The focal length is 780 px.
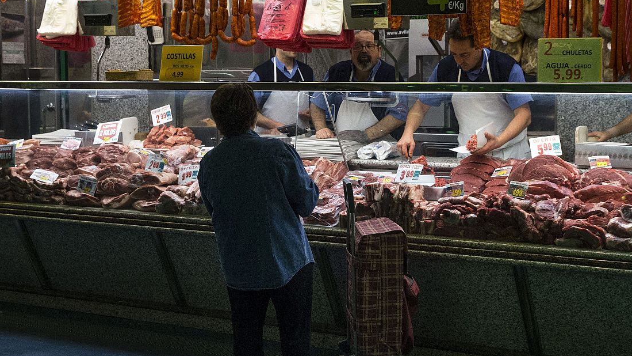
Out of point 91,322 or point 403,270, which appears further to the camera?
point 91,322

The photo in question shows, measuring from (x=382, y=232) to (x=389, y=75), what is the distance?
10.4 feet

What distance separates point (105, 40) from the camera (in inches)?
315

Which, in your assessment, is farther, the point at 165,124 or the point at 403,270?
the point at 165,124

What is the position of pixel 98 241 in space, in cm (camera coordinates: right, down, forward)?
(-143, 41, 513)

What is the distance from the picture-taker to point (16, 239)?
5441 millimetres

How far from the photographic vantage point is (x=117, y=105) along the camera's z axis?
551 centimetres

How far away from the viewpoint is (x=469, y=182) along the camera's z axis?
4.52 metres

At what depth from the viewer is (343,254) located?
4413mm

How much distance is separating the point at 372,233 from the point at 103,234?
6.81ft

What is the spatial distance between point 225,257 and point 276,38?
293 centimetres

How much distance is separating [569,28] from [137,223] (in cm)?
385

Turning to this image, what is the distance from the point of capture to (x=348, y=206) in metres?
3.87

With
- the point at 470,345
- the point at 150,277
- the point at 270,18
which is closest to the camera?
the point at 470,345

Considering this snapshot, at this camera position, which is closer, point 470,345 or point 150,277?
point 470,345

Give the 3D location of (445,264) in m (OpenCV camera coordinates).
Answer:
(0.69, 0.46, 4.20)

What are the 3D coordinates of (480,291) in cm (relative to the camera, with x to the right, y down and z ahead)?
(87, 60, 416)

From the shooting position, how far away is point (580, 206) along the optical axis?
4.06 meters

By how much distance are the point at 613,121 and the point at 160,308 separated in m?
3.07

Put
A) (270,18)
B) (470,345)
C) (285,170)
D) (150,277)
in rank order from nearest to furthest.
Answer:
(285,170), (470,345), (150,277), (270,18)

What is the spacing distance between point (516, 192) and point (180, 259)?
6.91ft

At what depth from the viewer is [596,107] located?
16.1ft

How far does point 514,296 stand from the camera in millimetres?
4081
